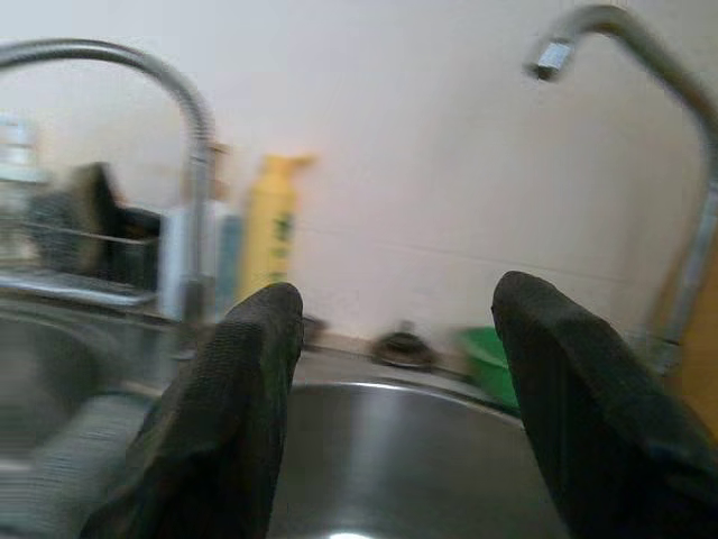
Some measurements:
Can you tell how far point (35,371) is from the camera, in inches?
approximately 17.6 inches
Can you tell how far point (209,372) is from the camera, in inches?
approximately 2.5 inches
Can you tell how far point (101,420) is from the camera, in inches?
approximately 11.6 inches
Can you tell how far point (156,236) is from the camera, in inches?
approximately 19.4 inches
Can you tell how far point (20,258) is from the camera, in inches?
approximately 20.0 inches
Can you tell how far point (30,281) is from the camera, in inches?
approximately 18.9 inches
